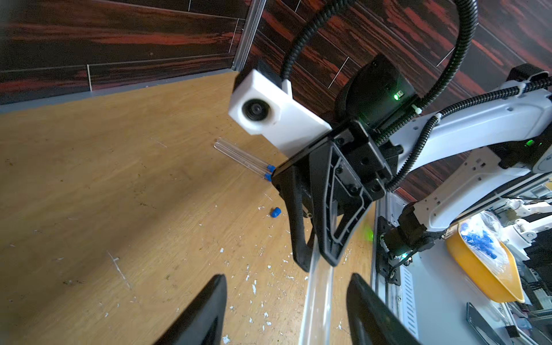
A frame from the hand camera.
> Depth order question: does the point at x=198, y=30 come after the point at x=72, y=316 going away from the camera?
Yes.
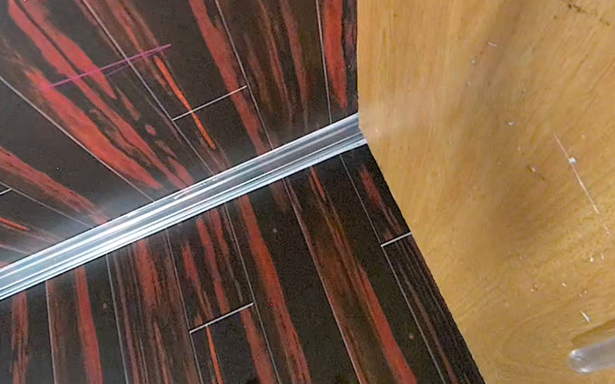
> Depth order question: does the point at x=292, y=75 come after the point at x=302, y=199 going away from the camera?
No.
